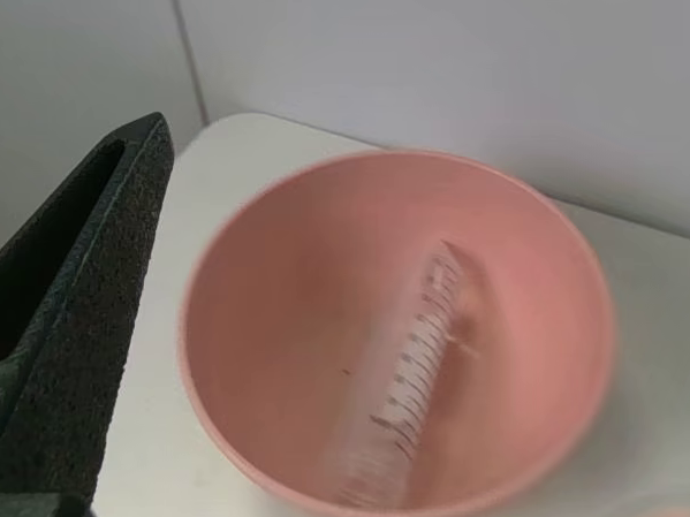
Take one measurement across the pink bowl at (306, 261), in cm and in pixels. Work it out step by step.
Actual size ≈ 14.7 cm
Edges: (180, 339), (613, 339)
Size in pixels = 613 - 180 = 433 px
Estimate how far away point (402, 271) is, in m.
0.329
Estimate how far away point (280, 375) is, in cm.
30.3
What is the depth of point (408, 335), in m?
0.286
